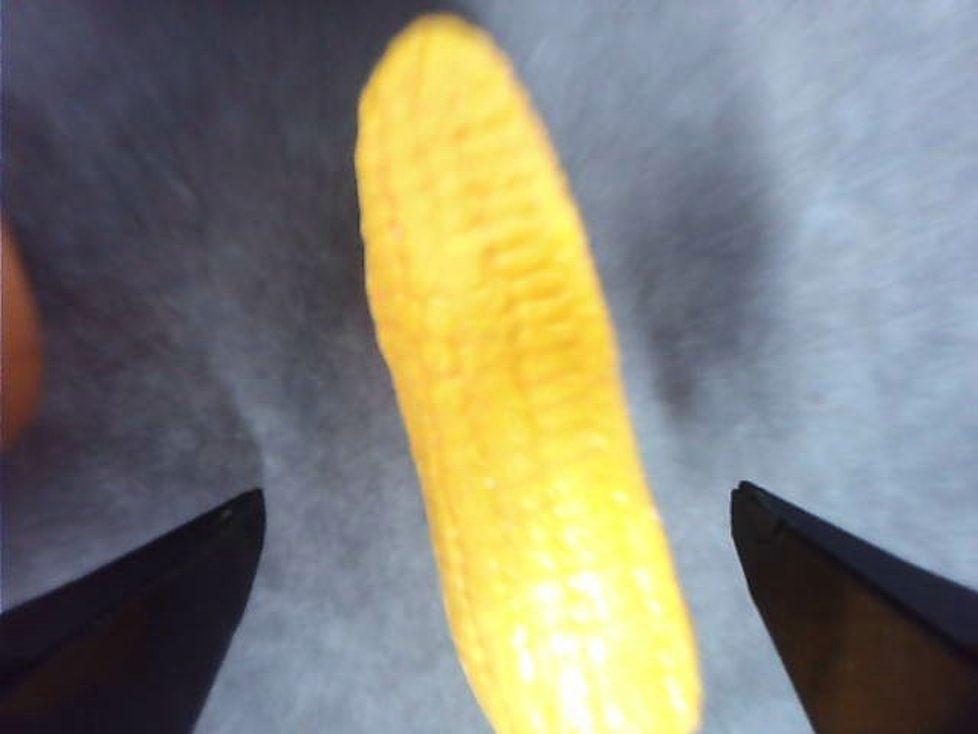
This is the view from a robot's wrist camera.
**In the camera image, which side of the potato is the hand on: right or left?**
Right

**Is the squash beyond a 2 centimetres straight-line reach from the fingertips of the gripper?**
Yep

